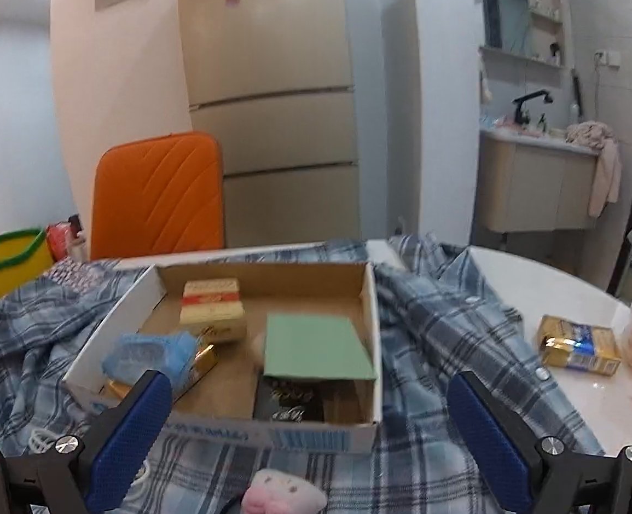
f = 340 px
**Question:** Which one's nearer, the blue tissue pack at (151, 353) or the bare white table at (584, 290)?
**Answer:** The blue tissue pack is nearer the lens.

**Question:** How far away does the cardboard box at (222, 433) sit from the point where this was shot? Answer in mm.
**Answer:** Its depth is about 189 mm.

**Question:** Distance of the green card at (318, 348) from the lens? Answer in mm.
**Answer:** 224 mm.

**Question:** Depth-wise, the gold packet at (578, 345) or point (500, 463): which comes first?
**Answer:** Point (500, 463) is nearer.

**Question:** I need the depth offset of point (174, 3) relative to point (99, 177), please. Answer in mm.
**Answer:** Looks like 546 mm.

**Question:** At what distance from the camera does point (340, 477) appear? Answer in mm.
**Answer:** Close to 177 mm.

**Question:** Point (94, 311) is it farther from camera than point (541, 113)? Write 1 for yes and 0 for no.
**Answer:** 0

